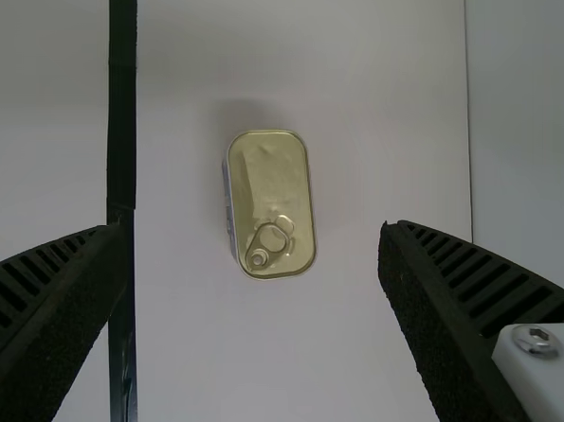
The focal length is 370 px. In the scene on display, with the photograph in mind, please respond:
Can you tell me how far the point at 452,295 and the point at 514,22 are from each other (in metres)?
0.336

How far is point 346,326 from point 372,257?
6.2 cm

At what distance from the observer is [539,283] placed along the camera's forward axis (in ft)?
0.255

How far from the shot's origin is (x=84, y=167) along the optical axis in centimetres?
26.1

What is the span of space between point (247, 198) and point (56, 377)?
17.7 cm

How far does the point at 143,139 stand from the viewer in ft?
0.895

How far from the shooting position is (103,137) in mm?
265

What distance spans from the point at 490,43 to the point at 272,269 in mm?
288

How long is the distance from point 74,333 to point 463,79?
386 millimetres

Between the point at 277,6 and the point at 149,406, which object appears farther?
the point at 277,6

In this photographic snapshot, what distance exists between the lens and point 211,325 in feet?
0.925

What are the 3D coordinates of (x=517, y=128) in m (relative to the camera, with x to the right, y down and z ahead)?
(0.200, -0.070, 0.314)

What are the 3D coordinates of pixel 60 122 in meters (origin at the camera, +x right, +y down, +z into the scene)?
(-0.156, -0.062, 0.258)

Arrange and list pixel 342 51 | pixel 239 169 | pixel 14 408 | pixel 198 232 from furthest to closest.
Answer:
1. pixel 342 51
2. pixel 198 232
3. pixel 239 169
4. pixel 14 408

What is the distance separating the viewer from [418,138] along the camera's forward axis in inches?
13.44

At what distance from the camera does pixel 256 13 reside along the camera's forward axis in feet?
0.986

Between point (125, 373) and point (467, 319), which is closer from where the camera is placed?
point (467, 319)

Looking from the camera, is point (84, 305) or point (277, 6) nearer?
point (84, 305)

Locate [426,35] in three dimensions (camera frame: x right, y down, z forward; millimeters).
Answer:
(135, -165, 347)

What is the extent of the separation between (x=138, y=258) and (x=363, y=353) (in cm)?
20.0

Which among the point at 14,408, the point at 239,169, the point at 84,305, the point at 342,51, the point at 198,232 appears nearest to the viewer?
the point at 14,408

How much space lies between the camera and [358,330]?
1.039 ft

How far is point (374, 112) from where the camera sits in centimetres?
32.9
